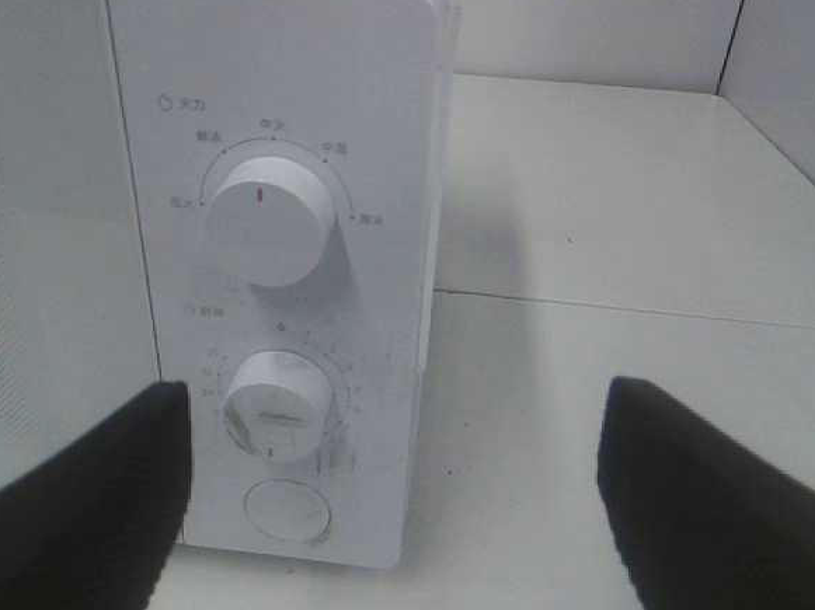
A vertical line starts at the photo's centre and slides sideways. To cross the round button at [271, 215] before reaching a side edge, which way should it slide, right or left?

Left.

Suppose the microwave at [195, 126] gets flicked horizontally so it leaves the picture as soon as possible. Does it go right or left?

Left.

